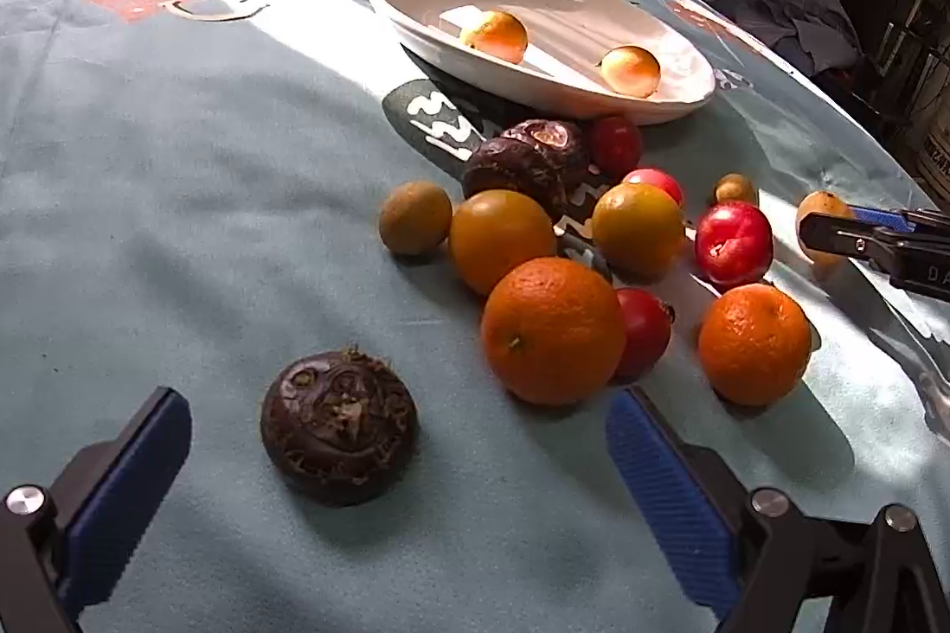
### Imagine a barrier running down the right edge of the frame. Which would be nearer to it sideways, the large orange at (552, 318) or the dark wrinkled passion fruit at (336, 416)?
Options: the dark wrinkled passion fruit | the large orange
the large orange

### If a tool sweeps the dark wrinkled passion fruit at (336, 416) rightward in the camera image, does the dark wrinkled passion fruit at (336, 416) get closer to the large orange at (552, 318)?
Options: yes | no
yes

